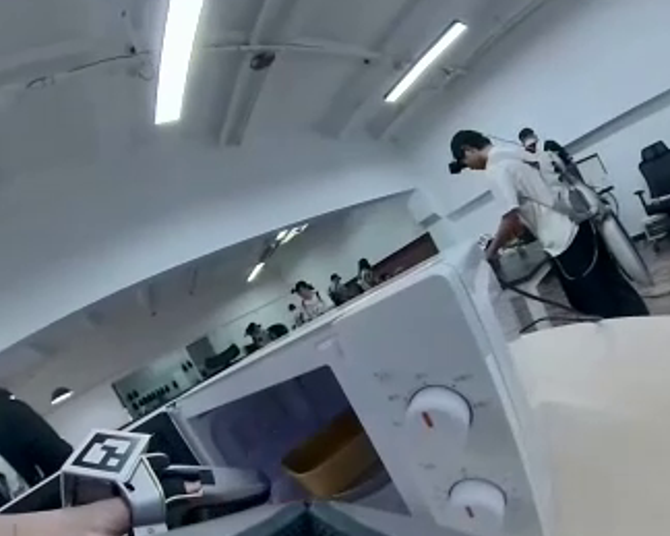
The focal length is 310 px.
> Roughly how far is pixel (191, 356) from pixel (242, 201) in the actual scene, in cm? Write numbers in words.
Two hundred thirty-five centimetres.
> Determine whether pixel (63, 253) is positioned farther from the camera than pixel (191, 356). (yes/no)
No.
> Work out how far pixel (168, 170) is from pixel (412, 288). (Unit: cm) Write numbers in words.
Three hundred sixty-nine centimetres.
> What is the distance between the camera and pixel (412, 288), in cm? Write numbers in words.
Seventeen centimetres.
> What's the depth to pixel (160, 129), in cm? Write numbers in words.
Three hundred three centimetres.
> Who's farther from the camera here, pixel (168, 170) or pixel (437, 137)?
Pixel (437, 137).
> What is the distance between pixel (160, 129) and pixel (437, 137), measured point to point, in cm? Write numbers in words.
Three hundred sixty-four centimetres.
